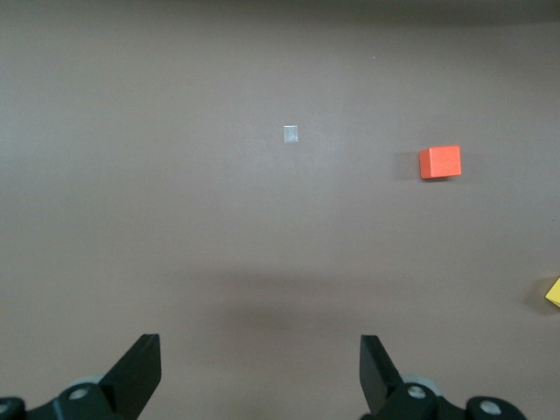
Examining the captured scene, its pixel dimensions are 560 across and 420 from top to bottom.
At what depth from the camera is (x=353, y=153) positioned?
1.969ft

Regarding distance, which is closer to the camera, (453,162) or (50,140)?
(453,162)

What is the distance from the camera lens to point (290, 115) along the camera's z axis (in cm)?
60.1

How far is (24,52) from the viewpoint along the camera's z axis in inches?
24.19

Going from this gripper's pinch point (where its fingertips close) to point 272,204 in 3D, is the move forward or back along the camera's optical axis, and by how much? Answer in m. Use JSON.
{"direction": "forward", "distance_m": 0.447}

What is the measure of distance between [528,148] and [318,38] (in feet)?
1.358

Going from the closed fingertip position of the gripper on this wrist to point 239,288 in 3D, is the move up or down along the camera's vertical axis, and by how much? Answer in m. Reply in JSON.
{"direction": "down", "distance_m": 0.075}

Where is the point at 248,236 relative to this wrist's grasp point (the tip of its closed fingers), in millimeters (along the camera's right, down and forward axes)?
(-51, -21, 452)

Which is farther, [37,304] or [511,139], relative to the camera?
[37,304]

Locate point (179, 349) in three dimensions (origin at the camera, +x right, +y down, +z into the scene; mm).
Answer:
(-194, 255, 635)

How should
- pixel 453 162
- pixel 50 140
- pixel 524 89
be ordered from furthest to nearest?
pixel 50 140 → pixel 524 89 → pixel 453 162

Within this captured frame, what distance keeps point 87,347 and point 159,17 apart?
62.7 cm

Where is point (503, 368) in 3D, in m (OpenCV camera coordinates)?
(0.402, 0.282, 0.612)

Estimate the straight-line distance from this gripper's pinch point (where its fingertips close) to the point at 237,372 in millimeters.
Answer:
529

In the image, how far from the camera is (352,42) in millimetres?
589

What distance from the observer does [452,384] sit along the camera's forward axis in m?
0.618

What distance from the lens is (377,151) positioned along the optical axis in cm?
59.8

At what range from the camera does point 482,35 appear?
578mm

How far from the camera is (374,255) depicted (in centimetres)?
61.0

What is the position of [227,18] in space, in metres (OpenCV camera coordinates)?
(-0.098, -0.345, 0.595)

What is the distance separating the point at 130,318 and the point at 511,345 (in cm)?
70.2

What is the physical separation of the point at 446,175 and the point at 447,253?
147mm

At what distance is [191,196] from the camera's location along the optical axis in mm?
617

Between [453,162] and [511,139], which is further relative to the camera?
[511,139]

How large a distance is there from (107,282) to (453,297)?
63.9cm

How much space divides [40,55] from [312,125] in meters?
0.512

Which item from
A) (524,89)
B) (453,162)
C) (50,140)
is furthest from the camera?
(50,140)
